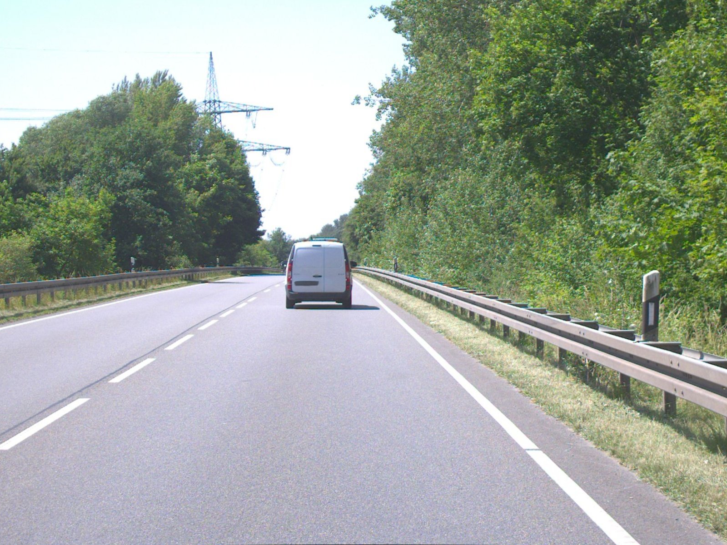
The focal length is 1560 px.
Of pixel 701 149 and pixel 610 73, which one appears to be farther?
pixel 610 73

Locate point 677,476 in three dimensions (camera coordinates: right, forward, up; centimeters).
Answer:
(203, 1010, -131)

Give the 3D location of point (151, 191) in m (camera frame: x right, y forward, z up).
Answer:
(-10.90, 79.88, 4.10)

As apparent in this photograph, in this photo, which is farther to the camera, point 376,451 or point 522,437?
point 522,437

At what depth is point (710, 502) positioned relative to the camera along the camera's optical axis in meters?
9.20

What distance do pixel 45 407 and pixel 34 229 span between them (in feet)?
147

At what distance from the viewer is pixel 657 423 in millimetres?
12806

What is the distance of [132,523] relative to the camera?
867 centimetres

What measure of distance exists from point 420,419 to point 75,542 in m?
6.20

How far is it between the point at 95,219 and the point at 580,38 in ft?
89.4

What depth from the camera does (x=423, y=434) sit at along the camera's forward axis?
42.5 ft

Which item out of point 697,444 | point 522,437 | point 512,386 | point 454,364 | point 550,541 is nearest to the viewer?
point 550,541

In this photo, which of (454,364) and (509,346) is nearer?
(454,364)

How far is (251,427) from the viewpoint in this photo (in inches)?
520

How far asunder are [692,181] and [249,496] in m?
19.9

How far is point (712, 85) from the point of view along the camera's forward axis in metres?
24.8

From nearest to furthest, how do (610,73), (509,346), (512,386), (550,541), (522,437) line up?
(550,541) → (522,437) → (512,386) → (509,346) → (610,73)

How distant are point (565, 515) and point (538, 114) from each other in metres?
29.7

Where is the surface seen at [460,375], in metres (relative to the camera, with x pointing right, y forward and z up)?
(1.17, 18.78, -1.24)

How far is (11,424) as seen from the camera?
13.5 m

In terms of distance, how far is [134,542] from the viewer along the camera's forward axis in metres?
8.05

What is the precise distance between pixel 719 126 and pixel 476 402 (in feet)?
33.2

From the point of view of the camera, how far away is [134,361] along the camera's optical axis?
2076cm
